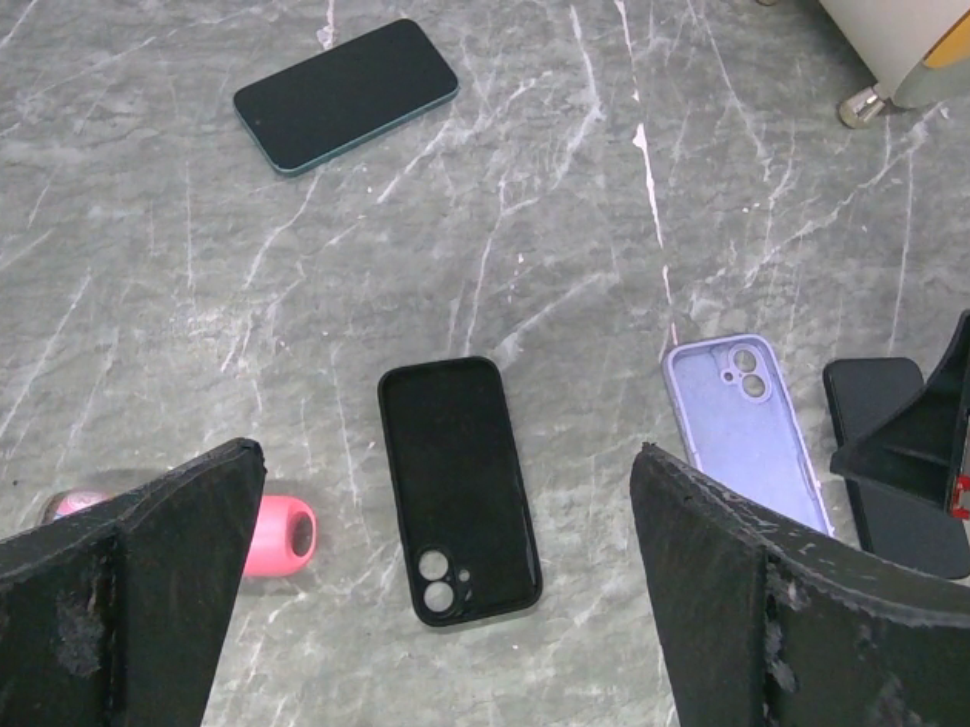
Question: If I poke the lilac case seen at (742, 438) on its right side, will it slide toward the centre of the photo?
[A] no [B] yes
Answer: [B] yes

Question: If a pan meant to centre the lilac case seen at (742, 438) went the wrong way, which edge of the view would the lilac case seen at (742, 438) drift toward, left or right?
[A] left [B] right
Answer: [B] right

